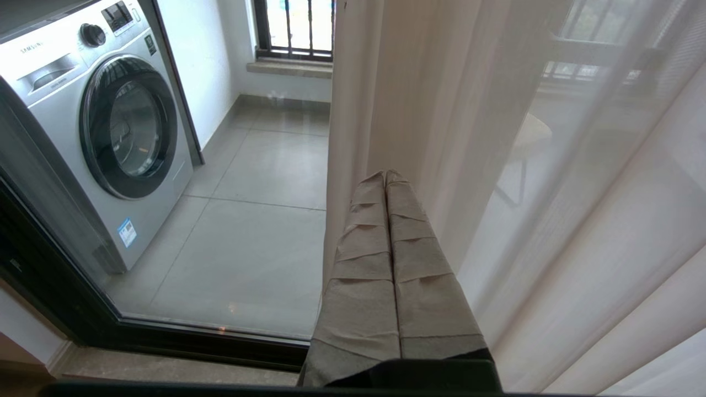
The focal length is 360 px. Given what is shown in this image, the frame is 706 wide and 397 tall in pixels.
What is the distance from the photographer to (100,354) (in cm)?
102.1

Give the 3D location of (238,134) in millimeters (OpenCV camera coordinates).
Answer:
(-606, -358, 1796)

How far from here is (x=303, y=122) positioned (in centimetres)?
188.9

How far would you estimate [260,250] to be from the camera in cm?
134.3

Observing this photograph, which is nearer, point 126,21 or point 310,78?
point 126,21

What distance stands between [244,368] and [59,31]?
1.00m

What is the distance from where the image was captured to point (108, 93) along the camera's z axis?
990 millimetres

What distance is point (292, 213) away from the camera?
4.848 ft

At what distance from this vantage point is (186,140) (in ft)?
4.76

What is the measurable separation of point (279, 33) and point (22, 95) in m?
1.28

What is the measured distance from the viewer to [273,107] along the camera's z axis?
1955 mm

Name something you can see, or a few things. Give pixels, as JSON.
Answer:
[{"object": "see-through sheer", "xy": [579, 193]}, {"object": "cream panel", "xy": [397, 82]}]

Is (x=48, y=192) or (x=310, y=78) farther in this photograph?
(x=310, y=78)

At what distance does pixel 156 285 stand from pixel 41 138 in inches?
22.94

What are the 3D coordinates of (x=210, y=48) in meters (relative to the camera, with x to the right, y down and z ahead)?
(-0.675, -0.715, 1.609)

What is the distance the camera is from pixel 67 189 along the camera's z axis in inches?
36.62

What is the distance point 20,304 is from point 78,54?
63.9cm
